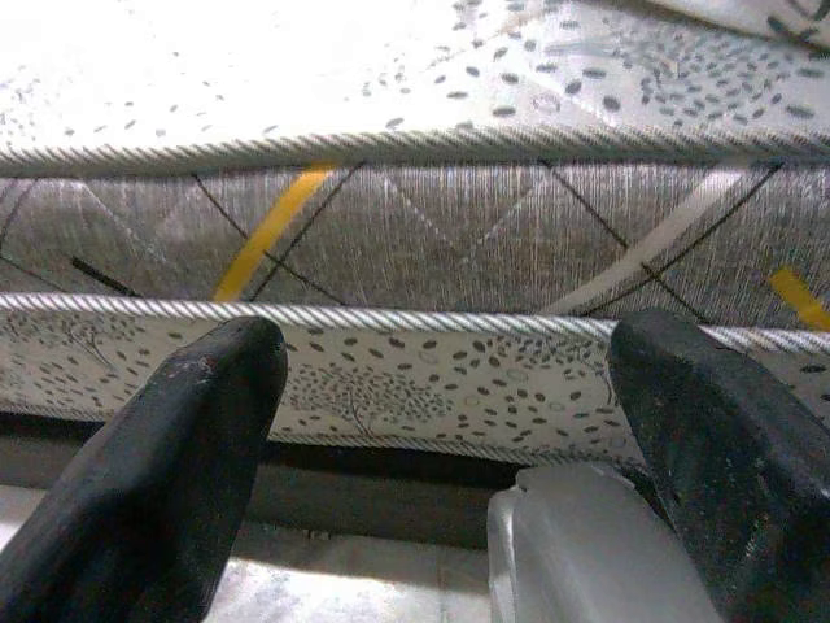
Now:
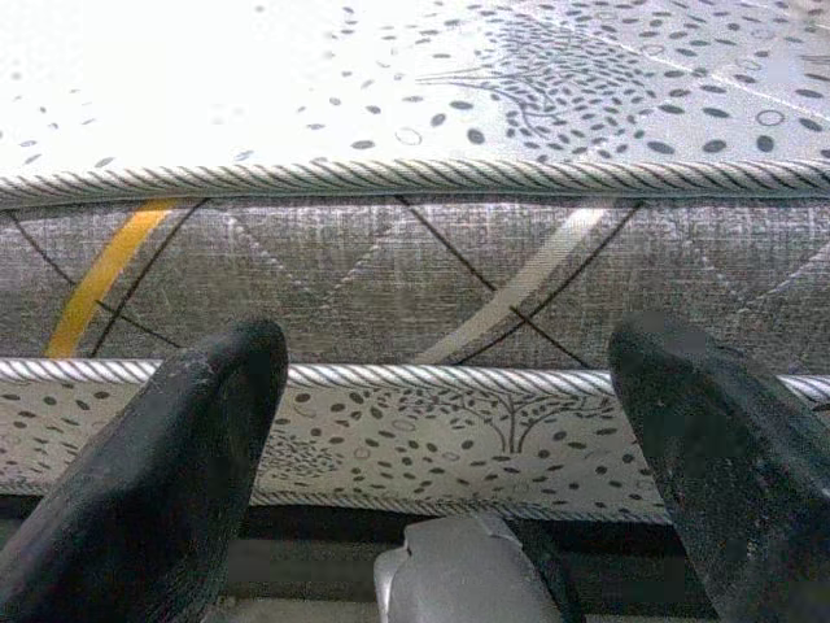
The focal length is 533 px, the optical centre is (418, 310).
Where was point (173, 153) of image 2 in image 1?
[329, 120]
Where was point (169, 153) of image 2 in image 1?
[324, 120]
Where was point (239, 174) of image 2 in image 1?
[397, 139]
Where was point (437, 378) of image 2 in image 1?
[563, 327]
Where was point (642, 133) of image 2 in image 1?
[779, 98]
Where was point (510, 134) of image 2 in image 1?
[645, 101]
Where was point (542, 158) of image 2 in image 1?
[678, 125]
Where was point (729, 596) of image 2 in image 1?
on the gripper
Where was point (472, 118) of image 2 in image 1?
[606, 86]
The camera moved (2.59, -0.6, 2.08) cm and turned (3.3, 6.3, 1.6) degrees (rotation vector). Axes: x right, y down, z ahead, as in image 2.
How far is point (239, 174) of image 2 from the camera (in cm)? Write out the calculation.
Match in image 1: (397, 139)
Lens distortion: small
Without the rotation = (397, 139) rotated by (-3.3, -6.3, -1.6) degrees = (334, 172)
Disparity in x = 334 − 239 = 95 px
Pixels from centre = 334 − 418 = -84 px
Depth = (focal length × move right − pixels from centre × move ahead) ÷ disparity = (533 × 2.59 − (-84) × 2.08) ÷ 95 = (1380.47 − (-174.72)) ÷ 95 = 1555.19 ÷ 95 = 16.4 cm
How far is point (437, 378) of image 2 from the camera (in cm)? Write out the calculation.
Match in image 1: (563, 327)
Lens distortion: small
Without the rotation = (563, 327) rotated by (-3.3, -6.3, -1.6) degrees = (503, 354)
Disparity in x = 503 − 437 = 66 px
Pixels from centre = 503 − 418 = 85 px
Depth = (focal length × move right − pixels from centre × move ahead) ÷ disparity = (533 × 2.59 − 85 × 2.08) ÷ 66 = (1380.47 − 176.8) ÷ 66 = 1203.67 ÷ 66 = 18.2 cm
